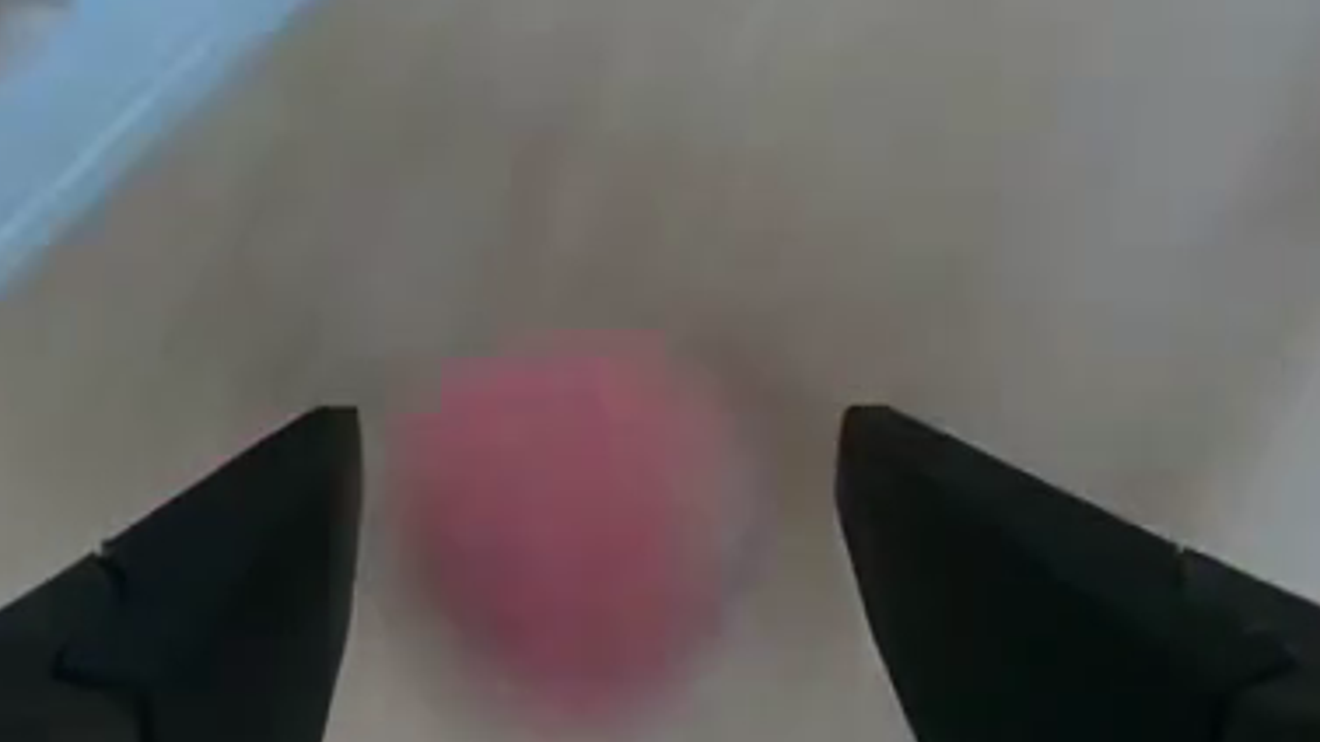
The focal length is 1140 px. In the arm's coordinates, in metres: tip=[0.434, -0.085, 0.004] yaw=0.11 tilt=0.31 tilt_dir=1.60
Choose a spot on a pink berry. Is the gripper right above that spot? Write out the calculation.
Pink berry: at (568, 516)
Where the gripper would land: (598, 443)
Error right in the picture ≈ -0.003 m
Error up in the picture ≈ -0.008 m
Picture right, in the arm's axes = (cos(yaw), sin(yaw)) = (cos(0.11), sin(0.11)) = (0.994, 0.110)
Picture up, in the arm's axes = (-sin(yaw), cos(yaw)) = (-0.110, 0.994)
Move = error right * picture right + error up * picture up = -0.003 * (0.994, 0.110) + (-0.008) * (-0.110, 0.994) = (-0.002, -0.008) m
New position = tip + move = (0.434, -0.085) + (-0.002, -0.008) = (0.432, -0.093) m
Length of the move = sqrt((-0.002)^2 + (-0.008)^2) = 0.008 m
Lined up (within 0.02 m)? 0.008 < 0.02, so yes
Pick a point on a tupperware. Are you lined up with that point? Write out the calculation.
Tupperware: at (134, 103)
Where the gripper would land: (598, 443)
Error right in the picture ≈ -0.048 m
Error up in the picture ≈ 0.037 m
Picture right, in the arm's axes = (cos(yaw), sin(yaw)) = (cos(0.11), sin(0.11)) = (0.994, 0.110)
Picture up, in the arm's axes = (-sin(yaw), cos(yaw)) = (-0.110, 0.994)
Move = error right * picture right + error up * picture up = -0.048 * (0.994, 0.110) + 0.037 * (-0.110, 0.994) = (-0.052, 0.031) m
New position = tip + move = (0.434, -0.085) + (-0.052, 0.031) = (0.382, -0.054) m
Length of the move = sqrt((-0.052)^2 + 0.031^2) = 0.061 m
Lined up (within 0.02 m)? 0.061 >= 0.02, so no
